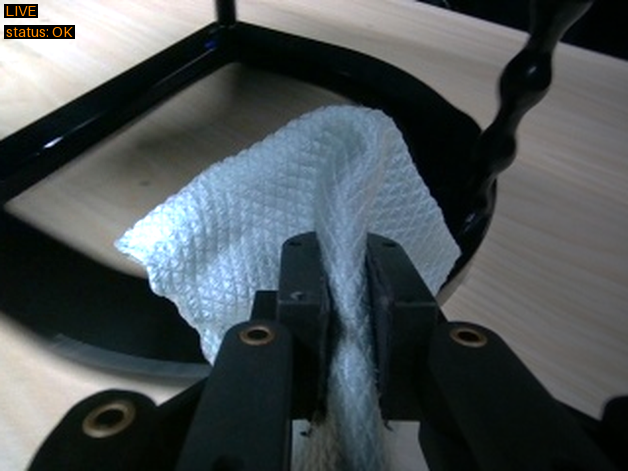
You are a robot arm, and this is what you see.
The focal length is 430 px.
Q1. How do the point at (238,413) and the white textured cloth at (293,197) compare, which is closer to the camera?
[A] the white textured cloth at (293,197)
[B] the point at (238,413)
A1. B

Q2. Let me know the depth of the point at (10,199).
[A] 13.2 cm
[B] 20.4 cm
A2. B

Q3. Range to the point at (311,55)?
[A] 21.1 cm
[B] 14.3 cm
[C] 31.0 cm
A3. C

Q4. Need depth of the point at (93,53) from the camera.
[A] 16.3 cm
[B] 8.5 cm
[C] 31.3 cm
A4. C

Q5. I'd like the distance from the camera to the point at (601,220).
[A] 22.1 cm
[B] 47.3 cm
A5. A

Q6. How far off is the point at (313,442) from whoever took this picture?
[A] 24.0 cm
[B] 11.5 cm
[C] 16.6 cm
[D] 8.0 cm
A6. D

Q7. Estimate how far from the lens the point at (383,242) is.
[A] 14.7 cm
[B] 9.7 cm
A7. B

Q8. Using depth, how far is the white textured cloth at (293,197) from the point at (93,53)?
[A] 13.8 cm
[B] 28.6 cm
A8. B

